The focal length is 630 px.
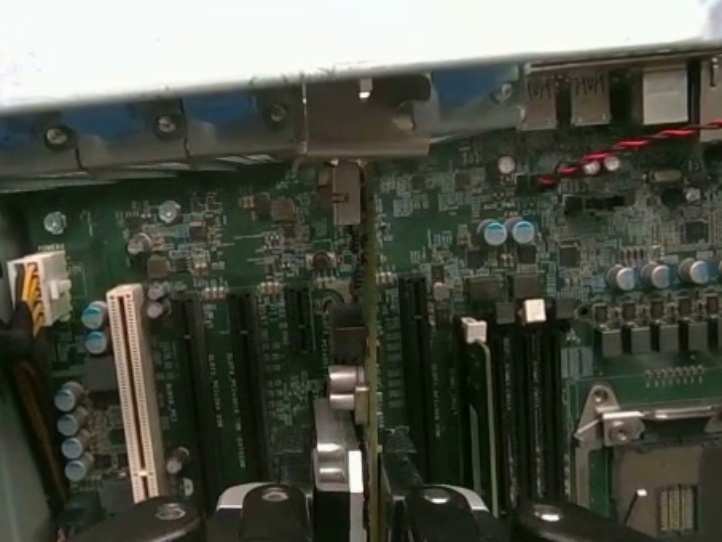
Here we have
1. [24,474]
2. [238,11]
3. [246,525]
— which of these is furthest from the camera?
[24,474]

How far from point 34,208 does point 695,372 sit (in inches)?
9.80

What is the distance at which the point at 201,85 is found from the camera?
72 mm

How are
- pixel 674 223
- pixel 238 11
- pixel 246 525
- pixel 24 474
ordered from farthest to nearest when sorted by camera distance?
pixel 674 223, pixel 24 474, pixel 246 525, pixel 238 11

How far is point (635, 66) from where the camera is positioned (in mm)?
195

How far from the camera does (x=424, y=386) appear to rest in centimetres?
23.2

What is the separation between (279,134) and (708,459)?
0.219 metres

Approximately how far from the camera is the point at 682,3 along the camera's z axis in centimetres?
7.5

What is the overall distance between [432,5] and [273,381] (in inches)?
7.02

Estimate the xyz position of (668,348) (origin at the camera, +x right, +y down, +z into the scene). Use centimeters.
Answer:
(10.9, 2.7, 23.3)

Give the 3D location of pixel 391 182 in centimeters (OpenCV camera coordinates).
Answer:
(1.0, -3.2, 22.5)

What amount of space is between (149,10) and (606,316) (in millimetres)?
207

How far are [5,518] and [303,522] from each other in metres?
0.154

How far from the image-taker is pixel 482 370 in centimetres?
21.0

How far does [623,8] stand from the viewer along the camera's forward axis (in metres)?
0.075

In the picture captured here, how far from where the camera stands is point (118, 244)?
0.718ft

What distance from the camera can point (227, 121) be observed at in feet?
0.348

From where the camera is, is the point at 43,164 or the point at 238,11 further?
the point at 43,164

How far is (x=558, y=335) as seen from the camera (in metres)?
0.228

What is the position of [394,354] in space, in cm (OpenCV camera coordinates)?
(1.2, 3.0, 23.2)

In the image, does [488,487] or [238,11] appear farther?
[488,487]

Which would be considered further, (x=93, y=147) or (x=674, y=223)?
(x=674, y=223)

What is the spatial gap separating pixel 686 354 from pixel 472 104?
0.173m
